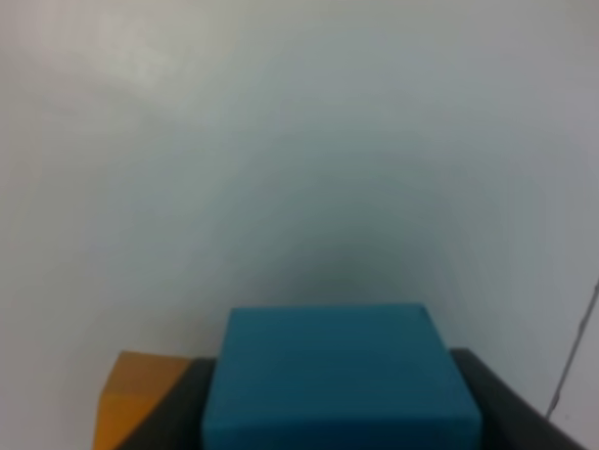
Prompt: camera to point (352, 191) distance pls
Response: Around 27.0 centimetres.

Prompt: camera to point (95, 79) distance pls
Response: Around 24.5 centimetres.

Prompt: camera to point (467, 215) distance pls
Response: Around 27.9 centimetres.

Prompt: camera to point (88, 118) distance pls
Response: Around 24.8 centimetres.

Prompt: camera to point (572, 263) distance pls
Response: Around 29.1 centimetres.

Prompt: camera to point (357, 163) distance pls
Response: Around 26.7 centimetres.

